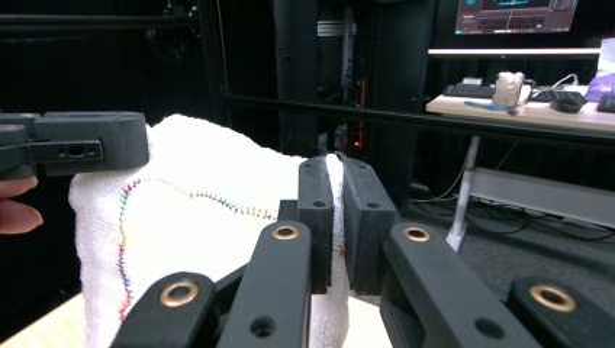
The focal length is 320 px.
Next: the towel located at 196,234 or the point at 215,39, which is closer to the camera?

The towel located at 196,234.

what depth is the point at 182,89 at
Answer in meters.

1.333 m.

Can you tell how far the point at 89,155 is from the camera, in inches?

5.3 in.

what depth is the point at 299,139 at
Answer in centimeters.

153.2 cm.

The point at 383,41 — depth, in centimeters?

169.0 cm.

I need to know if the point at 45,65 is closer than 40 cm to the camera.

No.

